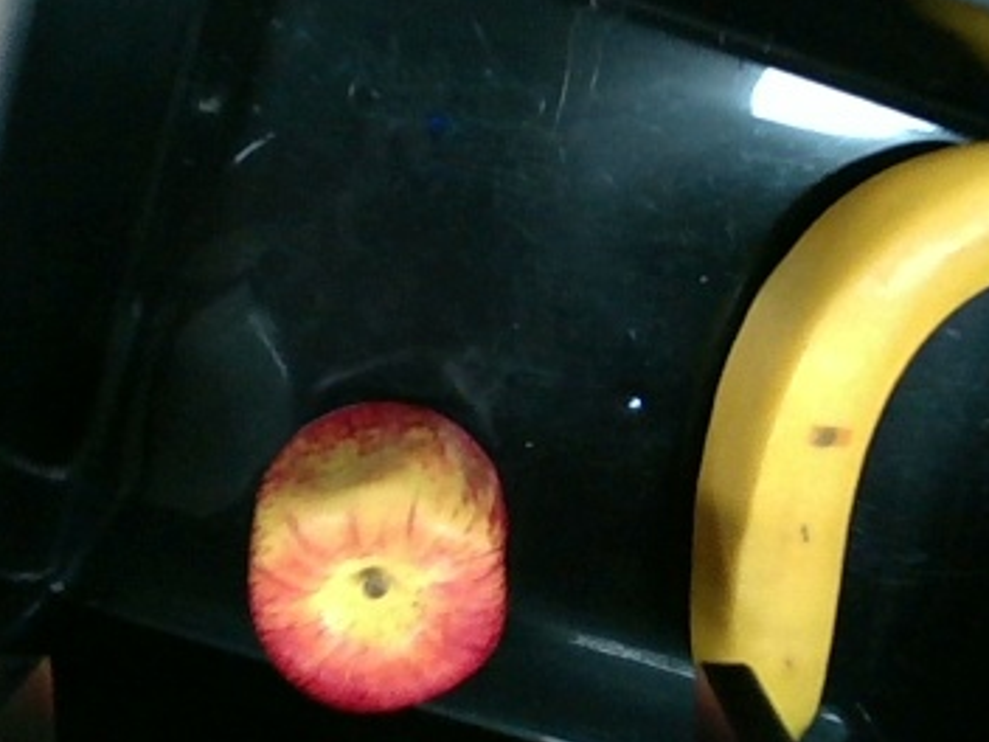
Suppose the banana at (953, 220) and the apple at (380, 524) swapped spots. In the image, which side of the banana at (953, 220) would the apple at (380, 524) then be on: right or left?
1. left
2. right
2
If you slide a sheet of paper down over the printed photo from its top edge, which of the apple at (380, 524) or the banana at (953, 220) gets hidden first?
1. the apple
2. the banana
2
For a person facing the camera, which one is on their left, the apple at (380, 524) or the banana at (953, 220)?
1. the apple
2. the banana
2
